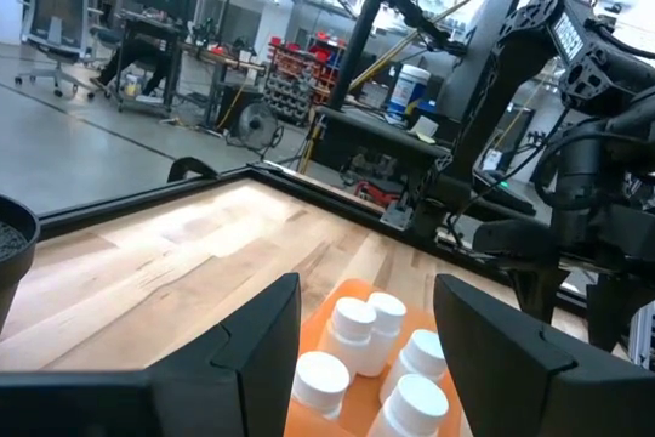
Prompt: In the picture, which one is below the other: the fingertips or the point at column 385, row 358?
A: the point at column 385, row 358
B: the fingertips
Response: A

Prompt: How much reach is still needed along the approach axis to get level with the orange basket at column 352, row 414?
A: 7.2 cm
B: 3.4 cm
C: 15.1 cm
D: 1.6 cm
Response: C

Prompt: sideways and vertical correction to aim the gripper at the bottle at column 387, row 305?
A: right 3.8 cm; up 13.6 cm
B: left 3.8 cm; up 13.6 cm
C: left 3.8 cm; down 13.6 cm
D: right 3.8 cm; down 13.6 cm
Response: D

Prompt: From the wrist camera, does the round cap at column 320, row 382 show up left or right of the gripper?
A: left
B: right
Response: A

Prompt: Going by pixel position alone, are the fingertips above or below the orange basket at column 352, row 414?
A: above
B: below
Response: A

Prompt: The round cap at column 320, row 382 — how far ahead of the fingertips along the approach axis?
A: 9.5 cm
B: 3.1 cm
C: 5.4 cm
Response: A

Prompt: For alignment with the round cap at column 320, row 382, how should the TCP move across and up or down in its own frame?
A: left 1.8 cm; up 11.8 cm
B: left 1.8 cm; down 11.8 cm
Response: B

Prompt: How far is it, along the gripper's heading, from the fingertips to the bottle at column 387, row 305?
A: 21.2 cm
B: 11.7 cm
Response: A

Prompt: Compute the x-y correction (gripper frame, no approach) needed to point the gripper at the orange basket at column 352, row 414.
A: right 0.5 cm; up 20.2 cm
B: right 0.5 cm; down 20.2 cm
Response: B

